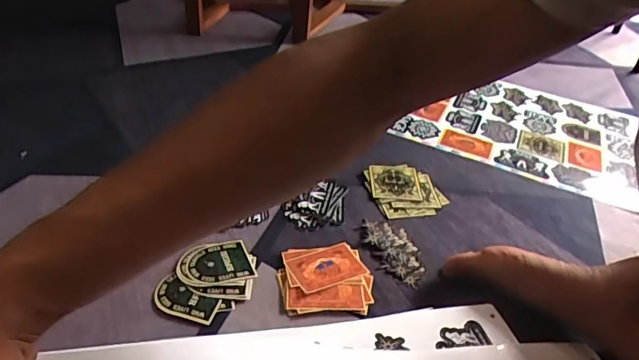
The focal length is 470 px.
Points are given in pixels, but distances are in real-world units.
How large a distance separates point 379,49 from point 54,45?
2.512 feet

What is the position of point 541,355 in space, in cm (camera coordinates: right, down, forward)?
(19.8, 15.7, 41.6)

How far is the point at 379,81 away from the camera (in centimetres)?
28.1

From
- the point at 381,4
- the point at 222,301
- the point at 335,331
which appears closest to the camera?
the point at 335,331

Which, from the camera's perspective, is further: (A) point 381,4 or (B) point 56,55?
(A) point 381,4

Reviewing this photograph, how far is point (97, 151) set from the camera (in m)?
0.690

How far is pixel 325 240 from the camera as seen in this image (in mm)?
543

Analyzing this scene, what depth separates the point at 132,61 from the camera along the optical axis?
0.858 meters

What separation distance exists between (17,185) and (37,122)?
7.99 inches

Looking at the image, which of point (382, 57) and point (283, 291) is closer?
point (382, 57)

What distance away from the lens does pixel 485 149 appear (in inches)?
28.46

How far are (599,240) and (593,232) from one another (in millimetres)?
15

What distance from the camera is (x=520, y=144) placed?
29.21 inches

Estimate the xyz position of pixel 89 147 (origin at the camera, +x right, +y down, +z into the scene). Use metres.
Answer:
(-0.342, -0.048, 0.692)

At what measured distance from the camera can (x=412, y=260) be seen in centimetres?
52.9

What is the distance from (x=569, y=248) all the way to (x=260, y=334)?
395 millimetres

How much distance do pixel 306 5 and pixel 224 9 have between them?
0.638ft

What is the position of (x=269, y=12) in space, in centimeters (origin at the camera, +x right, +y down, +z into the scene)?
(-10.6, -35.5, 98.9)

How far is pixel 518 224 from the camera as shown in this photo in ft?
1.926

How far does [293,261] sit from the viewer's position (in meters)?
0.508

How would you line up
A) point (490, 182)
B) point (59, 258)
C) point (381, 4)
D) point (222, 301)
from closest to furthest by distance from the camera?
point (59, 258) → point (222, 301) → point (490, 182) → point (381, 4)

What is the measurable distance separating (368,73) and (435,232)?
0.343m

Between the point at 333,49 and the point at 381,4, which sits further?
the point at 381,4
